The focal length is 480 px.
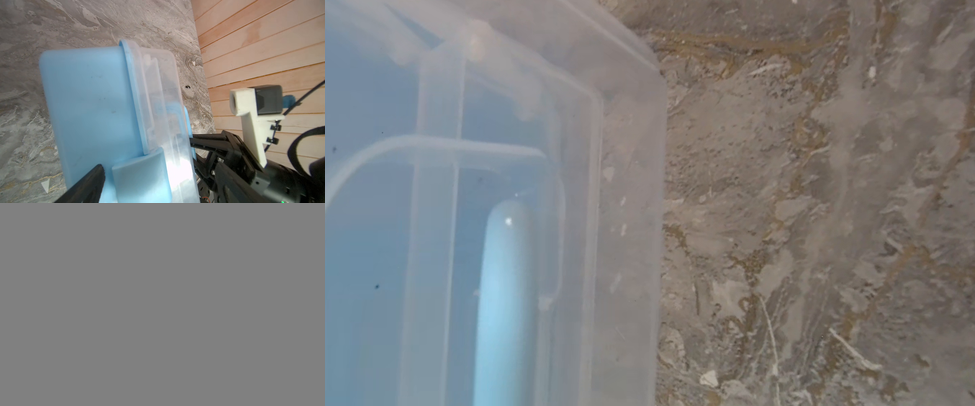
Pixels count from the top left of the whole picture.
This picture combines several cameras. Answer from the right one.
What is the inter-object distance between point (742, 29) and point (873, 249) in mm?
89

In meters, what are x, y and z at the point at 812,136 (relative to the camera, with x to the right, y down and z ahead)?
(0.052, -0.021, 0.204)

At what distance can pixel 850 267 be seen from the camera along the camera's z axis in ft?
0.634

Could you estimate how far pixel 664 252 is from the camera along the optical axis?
20.5 centimetres

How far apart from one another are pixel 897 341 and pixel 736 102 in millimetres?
93

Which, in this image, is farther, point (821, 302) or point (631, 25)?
point (631, 25)

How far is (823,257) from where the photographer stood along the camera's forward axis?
0.195m

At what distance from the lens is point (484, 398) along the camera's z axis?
0.198 ft

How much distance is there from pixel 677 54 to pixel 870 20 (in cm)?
6.2

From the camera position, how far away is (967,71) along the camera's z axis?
0.199m

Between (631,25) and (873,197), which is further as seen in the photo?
(631,25)

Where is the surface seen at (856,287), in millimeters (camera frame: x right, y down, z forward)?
(64, 28, 192)

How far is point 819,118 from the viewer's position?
0.204 metres

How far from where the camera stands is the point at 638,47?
223mm

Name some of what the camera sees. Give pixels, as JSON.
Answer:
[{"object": "clear lid", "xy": [613, 213]}]

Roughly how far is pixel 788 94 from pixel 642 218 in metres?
0.065

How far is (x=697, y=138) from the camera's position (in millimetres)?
211
